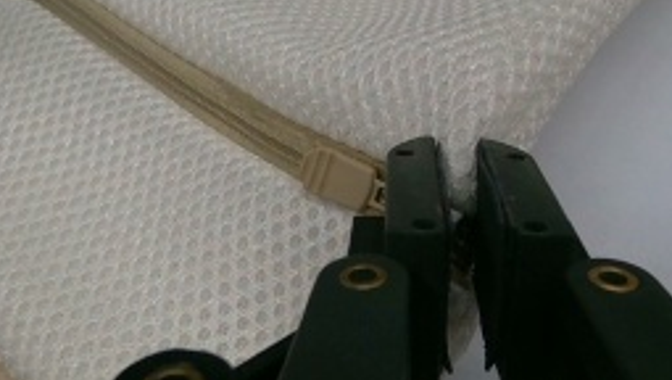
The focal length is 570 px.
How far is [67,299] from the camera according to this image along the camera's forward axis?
0.124 meters

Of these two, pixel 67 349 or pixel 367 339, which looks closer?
pixel 367 339

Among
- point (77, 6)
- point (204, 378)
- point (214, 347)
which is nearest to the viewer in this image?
point (204, 378)

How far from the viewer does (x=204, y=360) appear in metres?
0.064

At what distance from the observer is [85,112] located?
0.547 feet

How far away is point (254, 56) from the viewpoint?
0.154 m

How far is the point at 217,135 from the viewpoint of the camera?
0.153 m

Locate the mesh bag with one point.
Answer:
(243, 48)

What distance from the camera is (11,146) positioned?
0.163m

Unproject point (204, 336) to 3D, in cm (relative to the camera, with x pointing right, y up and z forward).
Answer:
(-2.4, -2.7, 10.9)

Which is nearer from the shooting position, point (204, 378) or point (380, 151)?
point (204, 378)

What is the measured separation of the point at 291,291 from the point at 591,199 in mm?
79

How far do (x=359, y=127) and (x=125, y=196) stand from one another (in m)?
0.058

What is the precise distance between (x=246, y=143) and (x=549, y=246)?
0.091 metres

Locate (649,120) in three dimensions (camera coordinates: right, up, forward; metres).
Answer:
(0.085, 0.019, 0.146)

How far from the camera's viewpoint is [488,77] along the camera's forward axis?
0.119 metres

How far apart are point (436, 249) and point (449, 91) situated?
0.054 meters

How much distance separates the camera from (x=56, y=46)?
184 mm
